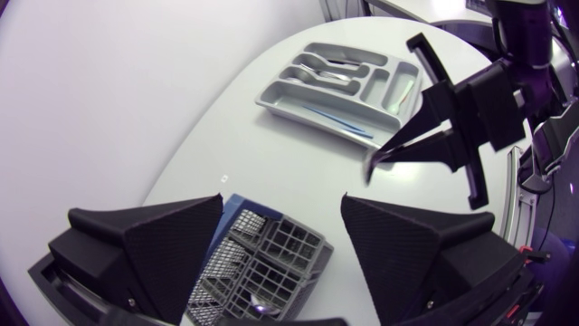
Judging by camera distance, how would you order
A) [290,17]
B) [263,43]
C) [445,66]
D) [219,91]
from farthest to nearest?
[290,17] → [263,43] → [219,91] → [445,66]

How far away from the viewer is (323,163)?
16.16 inches

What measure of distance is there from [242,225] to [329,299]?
0.196m

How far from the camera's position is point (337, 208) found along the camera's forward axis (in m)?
0.349

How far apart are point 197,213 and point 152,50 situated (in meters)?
0.611

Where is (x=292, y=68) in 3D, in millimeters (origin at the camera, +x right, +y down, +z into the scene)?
(33, -221, 542)

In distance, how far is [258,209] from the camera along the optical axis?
0.684 ft

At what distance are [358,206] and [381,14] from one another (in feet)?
5.071

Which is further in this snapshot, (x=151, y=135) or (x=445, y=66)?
(x=151, y=135)

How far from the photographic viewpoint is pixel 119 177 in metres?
0.490

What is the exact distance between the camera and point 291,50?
0.701 meters

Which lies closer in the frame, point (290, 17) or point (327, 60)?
point (327, 60)

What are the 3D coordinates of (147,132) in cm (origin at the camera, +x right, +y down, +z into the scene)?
(-41.4, -4.7, 54.1)

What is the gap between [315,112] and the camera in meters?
0.489

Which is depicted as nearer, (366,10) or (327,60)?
(327,60)

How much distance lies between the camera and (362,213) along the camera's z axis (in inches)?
3.32

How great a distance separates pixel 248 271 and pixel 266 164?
26.5cm

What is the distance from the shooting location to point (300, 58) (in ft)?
1.850

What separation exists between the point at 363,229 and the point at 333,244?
274 mm

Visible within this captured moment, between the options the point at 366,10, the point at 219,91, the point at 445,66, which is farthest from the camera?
the point at 366,10

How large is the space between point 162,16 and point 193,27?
0.390ft

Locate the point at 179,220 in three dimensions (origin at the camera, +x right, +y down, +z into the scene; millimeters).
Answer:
(-37, 26, 64)

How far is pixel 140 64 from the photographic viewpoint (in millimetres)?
457
